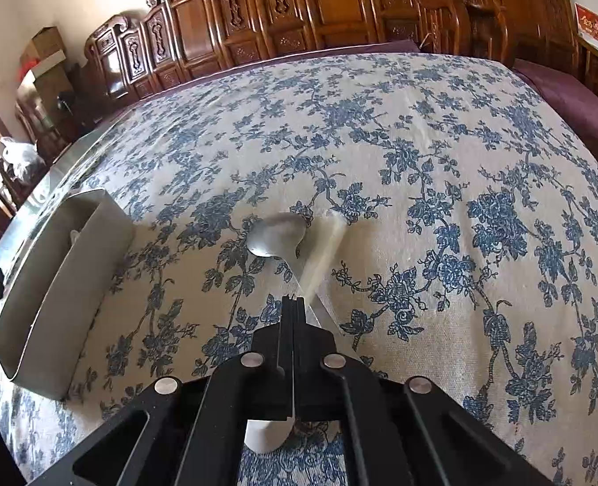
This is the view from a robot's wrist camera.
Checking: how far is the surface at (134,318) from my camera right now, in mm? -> Approx. 178 millimeters.
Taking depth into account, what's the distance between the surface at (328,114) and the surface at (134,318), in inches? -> Approx. 11.4 inches.
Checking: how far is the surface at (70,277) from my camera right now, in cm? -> Approx. 16.4 centimeters.
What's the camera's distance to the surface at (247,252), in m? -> Approx. 0.193 meters.
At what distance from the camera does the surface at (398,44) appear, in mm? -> Approx. 790 millimeters.
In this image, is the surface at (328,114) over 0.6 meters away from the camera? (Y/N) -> N.
